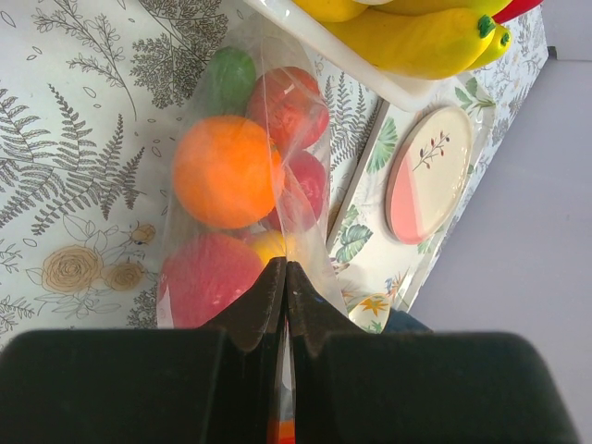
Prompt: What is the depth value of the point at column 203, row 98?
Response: 26.1 cm

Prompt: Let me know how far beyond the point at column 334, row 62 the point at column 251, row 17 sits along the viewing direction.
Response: 6.3 cm

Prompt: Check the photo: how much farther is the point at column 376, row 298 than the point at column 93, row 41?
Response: 28.1 cm

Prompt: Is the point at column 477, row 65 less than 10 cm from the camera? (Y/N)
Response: N

